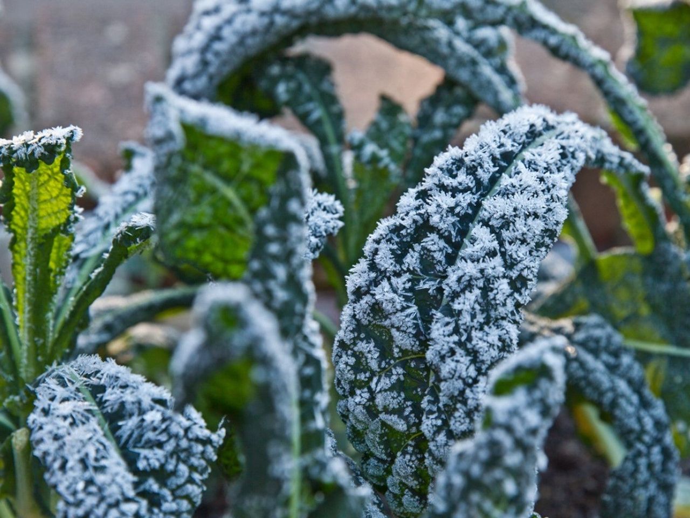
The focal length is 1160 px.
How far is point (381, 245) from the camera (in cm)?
59.9
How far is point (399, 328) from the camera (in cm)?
60.0
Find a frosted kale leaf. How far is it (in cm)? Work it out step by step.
Pixel: (212, 179)
Edges: (207, 103), (218, 277)
Span in pixels = sqrt((218 - 207)**2 + (277 - 103)**2) = 174 px
Real span ~ 7.5 cm
Distance from the camera = focal length * real span / span in pixels = 1160 * 7.5 / 174 = 50.0 cm
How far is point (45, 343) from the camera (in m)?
0.682
